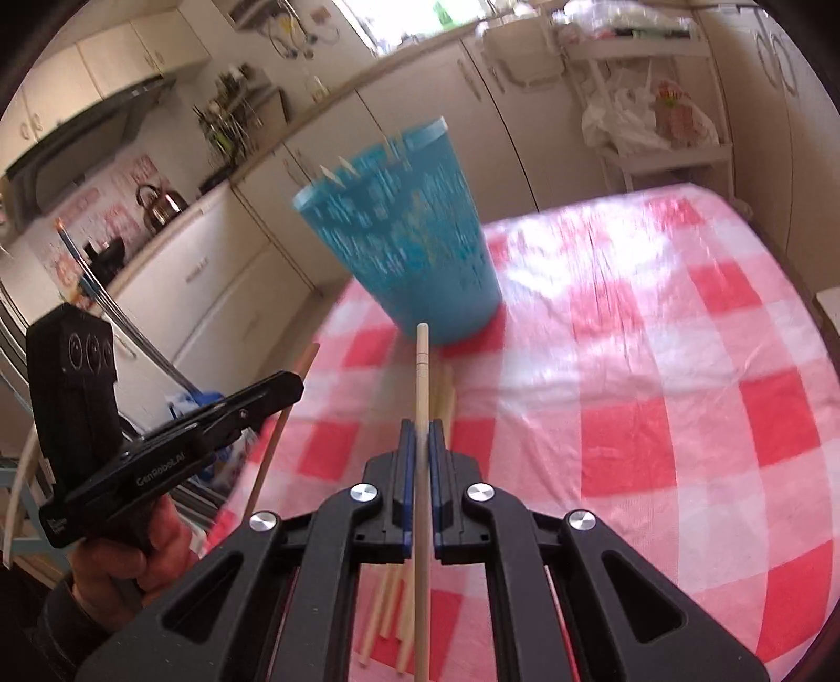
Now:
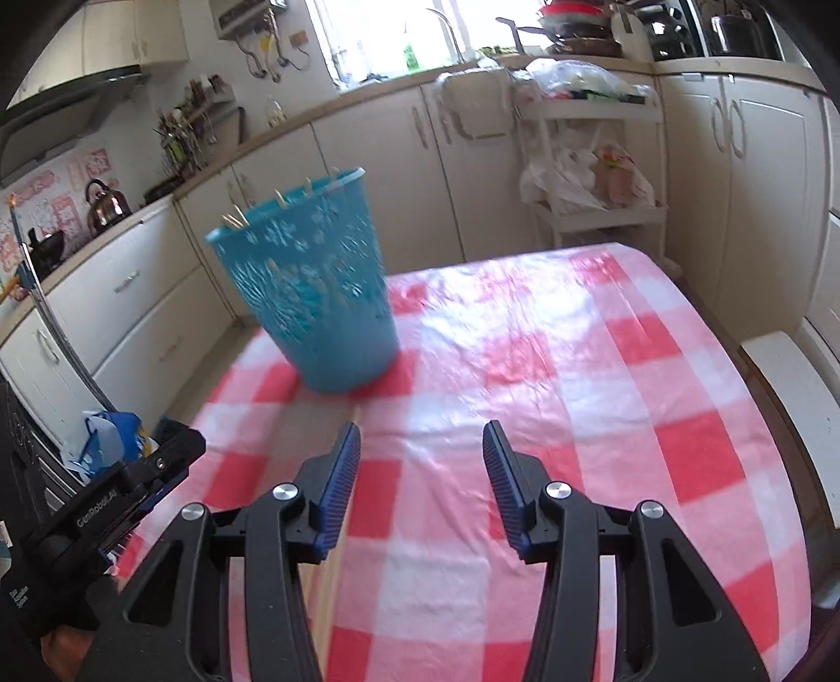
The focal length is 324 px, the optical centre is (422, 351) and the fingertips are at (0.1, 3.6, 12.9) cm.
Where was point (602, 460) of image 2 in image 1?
[690, 416]
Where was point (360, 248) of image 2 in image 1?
[454, 199]
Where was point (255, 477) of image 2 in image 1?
[347, 446]
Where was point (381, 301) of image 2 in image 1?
[479, 252]
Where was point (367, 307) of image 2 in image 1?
[465, 259]
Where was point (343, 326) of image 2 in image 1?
[443, 279]
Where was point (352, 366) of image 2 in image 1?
[454, 320]
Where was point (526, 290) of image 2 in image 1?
[606, 238]
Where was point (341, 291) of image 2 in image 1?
[438, 244]
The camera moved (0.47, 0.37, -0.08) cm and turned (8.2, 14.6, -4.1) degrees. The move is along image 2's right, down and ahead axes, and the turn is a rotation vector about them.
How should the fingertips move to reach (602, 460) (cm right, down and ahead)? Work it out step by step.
Same point in image 1: (690, 416)
Lens distortion: too large to triangulate
Depth ≈ 16.0 cm
Right of the camera ≈ 10.5 cm
Down from the camera ≈ 6.4 cm
Offset = (right, down, depth) − fingertips = (10.5, 6.4, 16.0) − (0.1, 3.6, 12.9) = (10.4, 2.8, 3.1) cm
Between the fingers? no
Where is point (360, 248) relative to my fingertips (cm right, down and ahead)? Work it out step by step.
Same point in image 1: (454, 199)
Lens distortion: too large to triangulate
Depth ≈ 20.7 cm
Right of the camera ≈ -4.1 cm
Down from the camera ≈ -6.9 cm
Offset = (right, down, depth) − fingertips = (-4.1, -6.9, 20.7) − (0.1, 3.6, 12.9) = (-4.2, -10.5, 7.8) cm
Between the fingers? no
